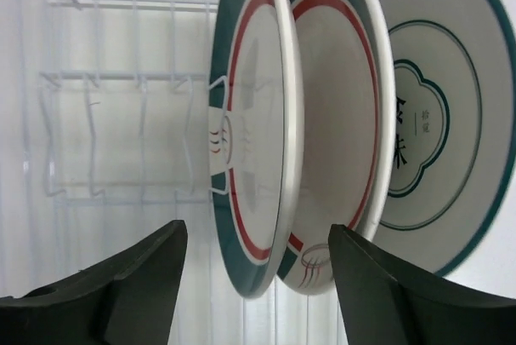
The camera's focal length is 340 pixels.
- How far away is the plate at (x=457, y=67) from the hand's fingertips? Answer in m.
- 0.131 m
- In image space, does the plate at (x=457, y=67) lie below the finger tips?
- no
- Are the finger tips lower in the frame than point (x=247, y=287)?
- no
